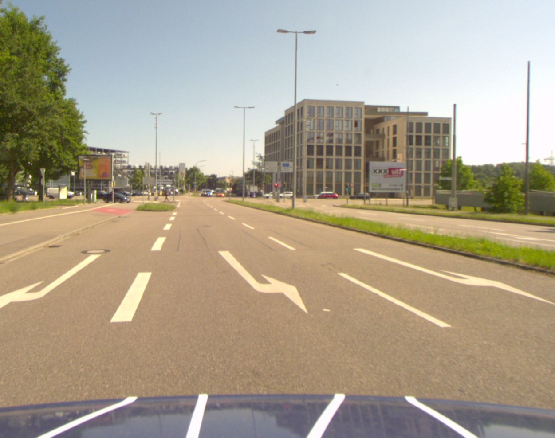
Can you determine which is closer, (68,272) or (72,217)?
(68,272)

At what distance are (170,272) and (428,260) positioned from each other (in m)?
5.90

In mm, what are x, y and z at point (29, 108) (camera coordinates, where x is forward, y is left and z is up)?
(25172, 17424, 7660)

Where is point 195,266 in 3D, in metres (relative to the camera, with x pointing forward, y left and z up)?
(8.89, 1.89, -1.05)

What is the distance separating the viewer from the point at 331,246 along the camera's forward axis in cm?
1236

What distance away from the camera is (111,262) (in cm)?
916

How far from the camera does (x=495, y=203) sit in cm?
3783

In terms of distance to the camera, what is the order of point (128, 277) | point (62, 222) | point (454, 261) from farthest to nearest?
point (62, 222), point (454, 261), point (128, 277)

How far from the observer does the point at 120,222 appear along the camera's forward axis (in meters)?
21.3

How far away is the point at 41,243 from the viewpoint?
11652 mm

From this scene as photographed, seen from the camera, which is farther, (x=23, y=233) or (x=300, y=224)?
(x=300, y=224)

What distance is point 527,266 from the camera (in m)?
8.97

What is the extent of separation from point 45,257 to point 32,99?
78.4 ft

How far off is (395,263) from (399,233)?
5.60 meters

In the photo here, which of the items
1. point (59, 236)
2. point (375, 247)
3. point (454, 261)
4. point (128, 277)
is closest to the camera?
point (128, 277)

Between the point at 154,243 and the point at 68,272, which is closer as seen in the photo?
the point at 68,272

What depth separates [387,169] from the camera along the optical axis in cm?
5937

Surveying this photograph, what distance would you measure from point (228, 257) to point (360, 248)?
3.79 meters

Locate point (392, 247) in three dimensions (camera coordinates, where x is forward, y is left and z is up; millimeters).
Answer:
(12255, -3063, -763)

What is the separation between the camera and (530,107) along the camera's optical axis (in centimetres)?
3287

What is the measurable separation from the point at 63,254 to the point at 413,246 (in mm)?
9678

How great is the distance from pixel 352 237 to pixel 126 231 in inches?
356

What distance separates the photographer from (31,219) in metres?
19.4
